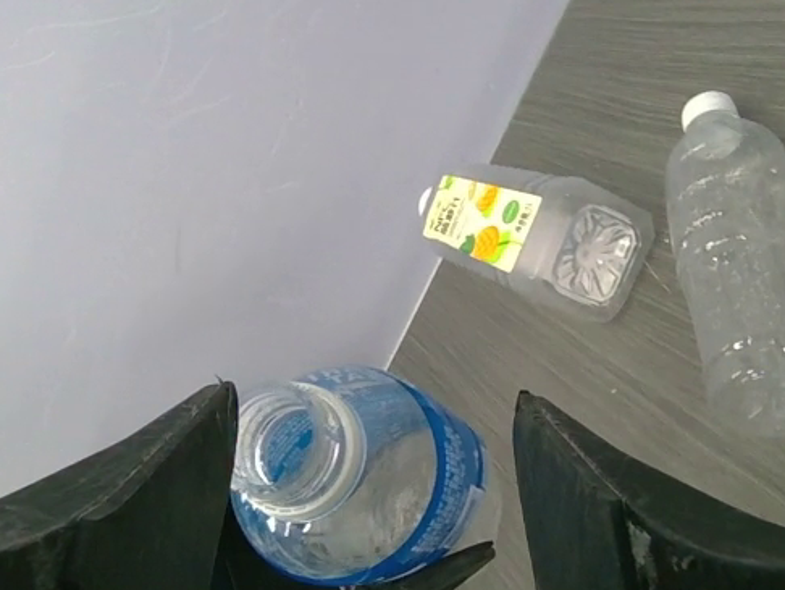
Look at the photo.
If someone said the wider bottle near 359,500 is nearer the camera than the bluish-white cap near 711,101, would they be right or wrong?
right
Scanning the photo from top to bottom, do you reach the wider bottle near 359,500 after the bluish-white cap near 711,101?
yes
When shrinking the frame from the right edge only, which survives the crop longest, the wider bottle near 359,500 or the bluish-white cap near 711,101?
the wider bottle
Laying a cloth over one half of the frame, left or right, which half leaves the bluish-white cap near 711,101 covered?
right
